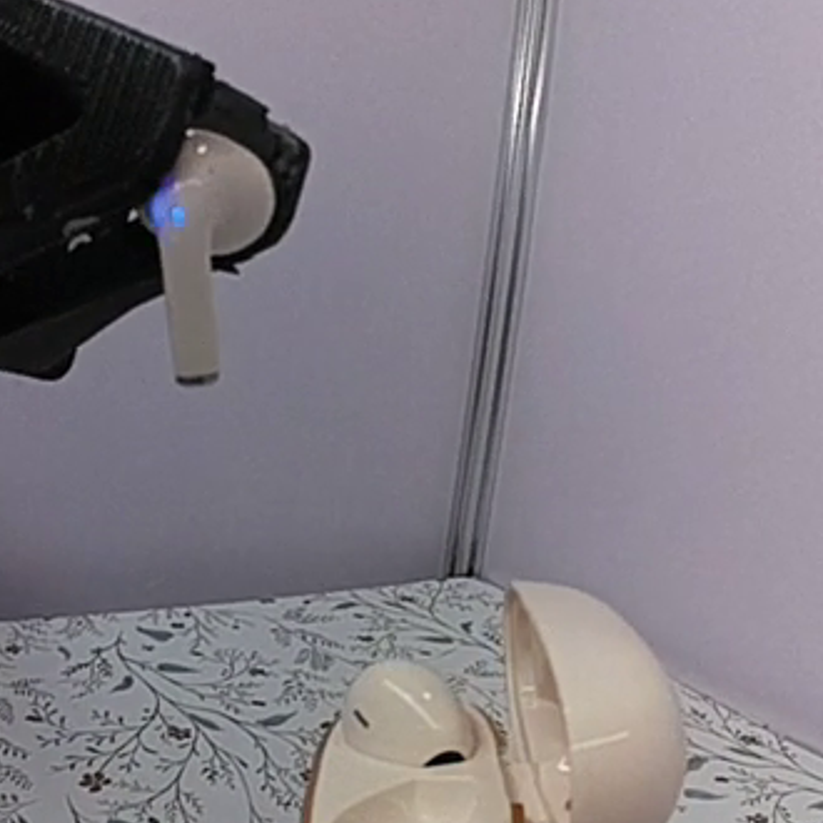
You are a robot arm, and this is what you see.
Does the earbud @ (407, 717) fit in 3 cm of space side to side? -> Yes.
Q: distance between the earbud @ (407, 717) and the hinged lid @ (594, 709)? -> ~2.1 cm
